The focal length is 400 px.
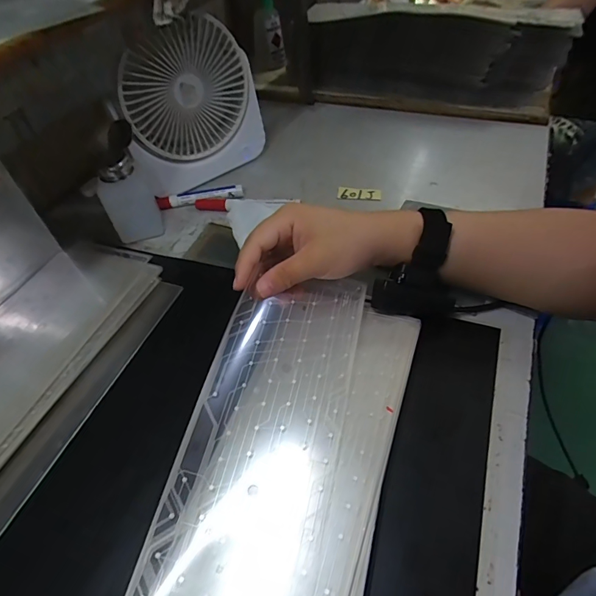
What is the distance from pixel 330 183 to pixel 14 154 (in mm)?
441

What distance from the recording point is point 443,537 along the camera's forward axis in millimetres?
268

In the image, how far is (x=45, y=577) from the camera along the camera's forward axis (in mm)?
291

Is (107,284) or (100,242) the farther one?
(100,242)

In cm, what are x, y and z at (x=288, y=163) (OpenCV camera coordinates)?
(-1.4, -19.7, 58.6)

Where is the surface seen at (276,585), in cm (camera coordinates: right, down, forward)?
(-1.3, 17.4, 24.2)

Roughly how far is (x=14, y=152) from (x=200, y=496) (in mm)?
545

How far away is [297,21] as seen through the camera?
0.606 metres

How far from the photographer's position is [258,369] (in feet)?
1.065

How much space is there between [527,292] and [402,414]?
16.7cm

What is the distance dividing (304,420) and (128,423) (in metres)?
0.167

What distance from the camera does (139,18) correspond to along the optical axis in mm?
330

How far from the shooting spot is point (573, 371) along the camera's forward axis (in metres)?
1.119

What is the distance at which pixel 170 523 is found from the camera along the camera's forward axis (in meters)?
0.265

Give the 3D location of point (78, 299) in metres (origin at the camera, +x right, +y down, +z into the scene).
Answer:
(-0.232, 0.002, 0.423)

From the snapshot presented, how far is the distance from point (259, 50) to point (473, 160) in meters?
0.509

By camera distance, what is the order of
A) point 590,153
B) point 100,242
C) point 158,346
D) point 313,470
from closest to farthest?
point 313,470
point 158,346
point 100,242
point 590,153

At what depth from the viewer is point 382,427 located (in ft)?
0.992

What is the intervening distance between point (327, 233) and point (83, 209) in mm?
415

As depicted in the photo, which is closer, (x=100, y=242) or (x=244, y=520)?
(x=244, y=520)

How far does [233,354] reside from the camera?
32.0 centimetres

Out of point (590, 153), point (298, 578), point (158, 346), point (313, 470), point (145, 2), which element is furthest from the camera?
point (590, 153)

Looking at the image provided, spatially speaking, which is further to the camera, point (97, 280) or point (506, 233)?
point (97, 280)
